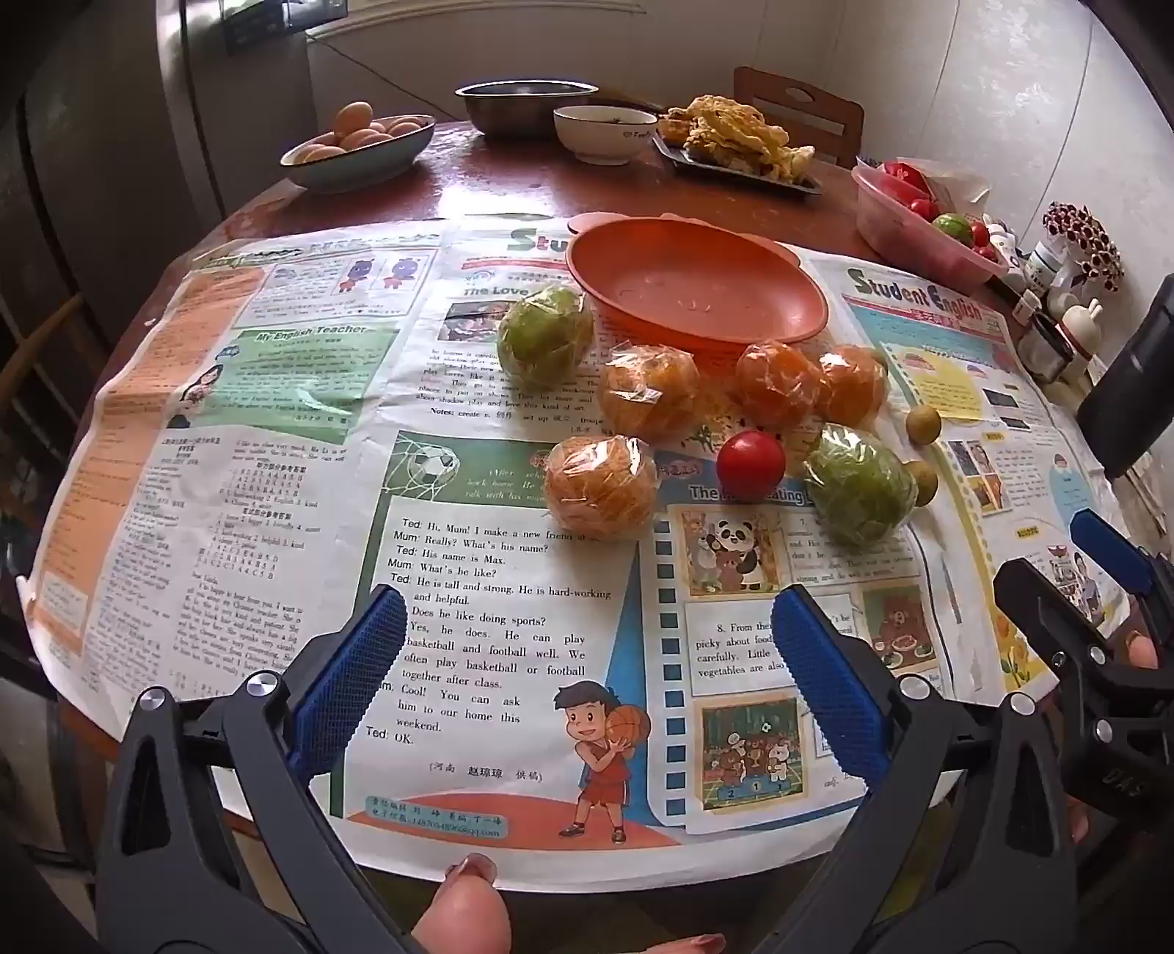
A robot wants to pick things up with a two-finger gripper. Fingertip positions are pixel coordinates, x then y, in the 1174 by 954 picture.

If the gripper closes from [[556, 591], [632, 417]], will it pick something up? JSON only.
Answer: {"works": false, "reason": "blocked"}

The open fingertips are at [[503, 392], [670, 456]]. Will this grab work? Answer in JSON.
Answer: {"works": false, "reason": "misses"}

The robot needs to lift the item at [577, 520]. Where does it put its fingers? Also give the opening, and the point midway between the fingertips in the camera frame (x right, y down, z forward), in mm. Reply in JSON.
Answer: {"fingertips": [[499, 465], [701, 522]], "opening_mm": 81, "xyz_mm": [5, 9, 171]}

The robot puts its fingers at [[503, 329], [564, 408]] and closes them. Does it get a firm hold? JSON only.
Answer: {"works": true}

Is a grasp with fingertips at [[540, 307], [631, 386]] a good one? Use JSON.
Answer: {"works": false, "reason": "blocked"}

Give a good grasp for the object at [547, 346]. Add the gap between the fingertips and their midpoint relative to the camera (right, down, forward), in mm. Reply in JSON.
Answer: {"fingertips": [[493, 331], [575, 407]], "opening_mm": 66, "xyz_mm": [-26, -48, 205]}

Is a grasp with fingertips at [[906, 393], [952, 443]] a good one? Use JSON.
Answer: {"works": false, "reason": "misses"}

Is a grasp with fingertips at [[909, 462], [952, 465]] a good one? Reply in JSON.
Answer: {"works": false, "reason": "misses"}

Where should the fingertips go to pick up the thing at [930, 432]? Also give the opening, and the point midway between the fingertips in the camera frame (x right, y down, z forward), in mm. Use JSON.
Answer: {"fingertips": [[892, 406], [941, 458]], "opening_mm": 44, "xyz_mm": [192, -22, 211]}

